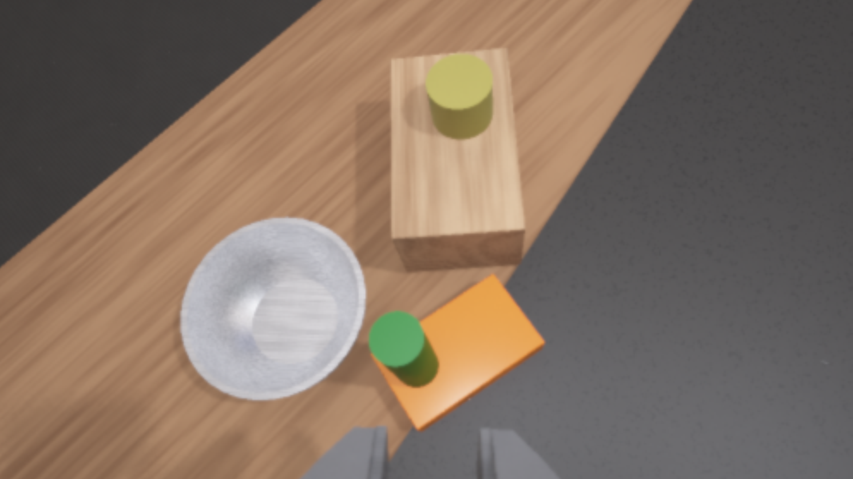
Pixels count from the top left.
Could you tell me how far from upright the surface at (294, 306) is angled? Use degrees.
Approx. 90°
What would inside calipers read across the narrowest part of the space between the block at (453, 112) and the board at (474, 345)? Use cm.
Approx. 0.9 centimeters
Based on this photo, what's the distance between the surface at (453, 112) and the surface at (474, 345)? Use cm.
Approx. 10.5 centimeters
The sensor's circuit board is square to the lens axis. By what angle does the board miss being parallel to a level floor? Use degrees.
Approx. 25°
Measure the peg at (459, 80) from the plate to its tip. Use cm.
Approx. 2.3 centimeters
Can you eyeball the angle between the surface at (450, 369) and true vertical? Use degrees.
Approx. 90°
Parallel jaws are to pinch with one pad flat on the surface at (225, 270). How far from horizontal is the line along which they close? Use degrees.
Approx. 22°
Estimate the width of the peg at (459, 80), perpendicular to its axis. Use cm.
Approx. 3.0 centimeters
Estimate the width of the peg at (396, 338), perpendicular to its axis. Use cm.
Approx. 2.1 centimeters
